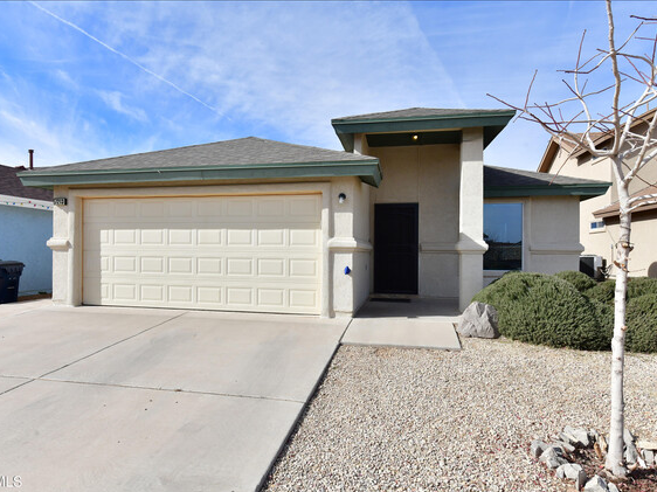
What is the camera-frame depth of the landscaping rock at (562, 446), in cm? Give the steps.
Edges: (555, 442), (573, 452)
Physical size parallel to the image plane ≈ 16.0 cm
Size in the image = √((573 − 555)² + (452 − 442)²) = 21 px
Focal length ≈ 380 px
Distance = focal length × physical size ÷ size in the image = 380 × 16.0 ÷ 21 = 289.5 cm
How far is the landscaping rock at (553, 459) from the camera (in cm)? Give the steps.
Edges: (540, 461), (561, 450)
Physical size parallel to the image plane ≈ 17.3 cm
Size in the image = √((561 − 540)² + (461 − 450)²) = 24 px
Distance = focal length × physical size ÷ size in the image = 380 × 17.3 ÷ 24 = 273.9 cm
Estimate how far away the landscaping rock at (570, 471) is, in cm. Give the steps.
Edges: (556, 468), (580, 471)
Physical size parallel to the image plane ≈ 16.5 cm
Size in the image = √((580 − 556)² + (471 − 468)²) = 24 px
Distance = focal length × physical size ÷ size in the image = 380 × 16.5 ÷ 24 = 261.2 cm
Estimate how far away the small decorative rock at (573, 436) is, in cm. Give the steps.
Edges: (560, 434), (590, 439)
Physical size parallel to the image plane ≈ 24.0 cm
Size in the image = √((590 − 560)² + (439 − 434)²) = 30 px
Distance = focal length × physical size ÷ size in the image = 380 × 24.0 ÷ 30 = 304.0 cm
